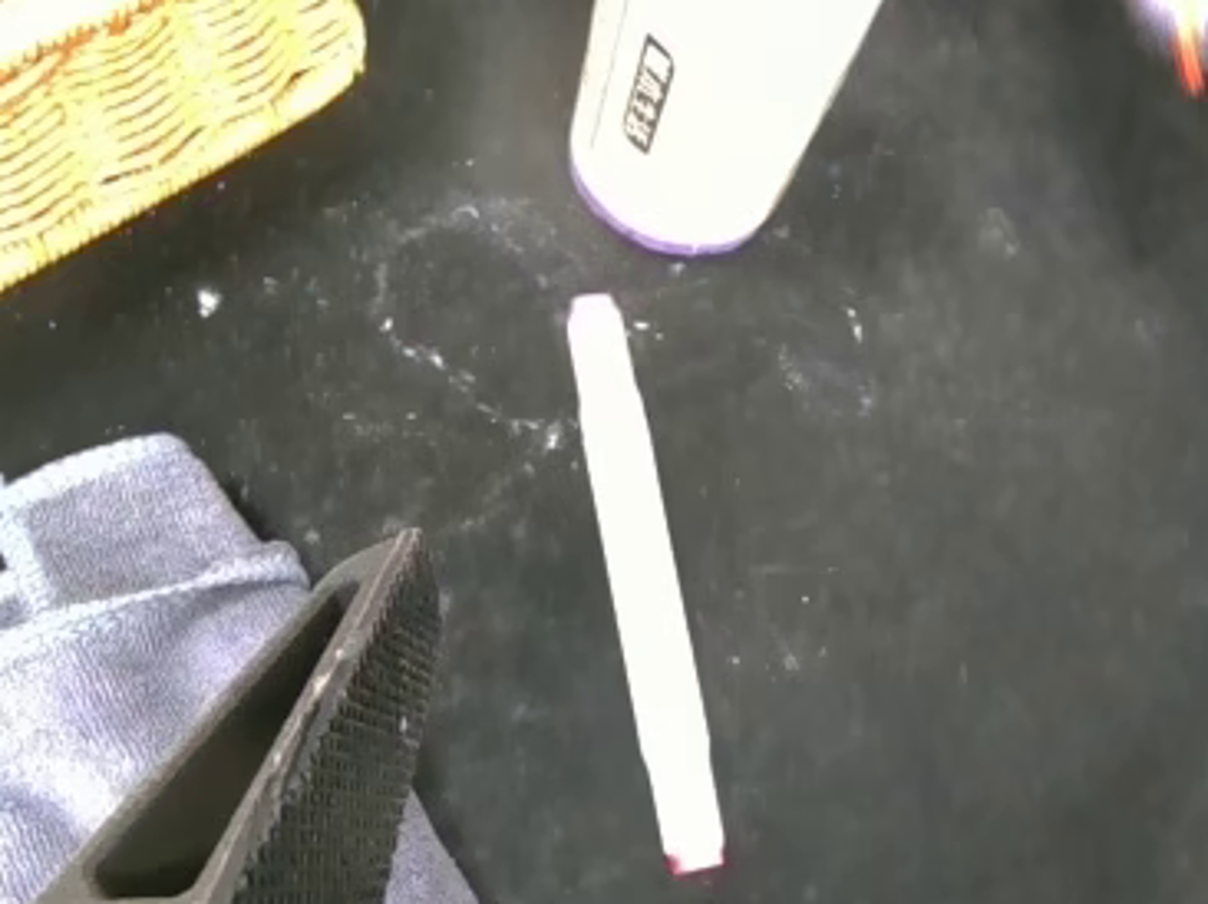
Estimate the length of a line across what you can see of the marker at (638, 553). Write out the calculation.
Physical span ≈ 15.7 cm
Opposite edges: (590, 294), (698, 868)
Apparent span = sqrt((698 - 590)^2 + (868 - 294)^2) = 584 px
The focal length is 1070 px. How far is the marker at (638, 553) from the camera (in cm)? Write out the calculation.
Depth = focal length * physical span / apparent span = 1070 * 15.7 / 584 = 28.8 cm
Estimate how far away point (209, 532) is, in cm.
22.9
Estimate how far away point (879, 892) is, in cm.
27.3
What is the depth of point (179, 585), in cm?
21.2
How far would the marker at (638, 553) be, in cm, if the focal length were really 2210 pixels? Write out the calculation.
Depth = focal length * physical span / apparent span = 2210 * 15.7 / 584 = 59.4 cm
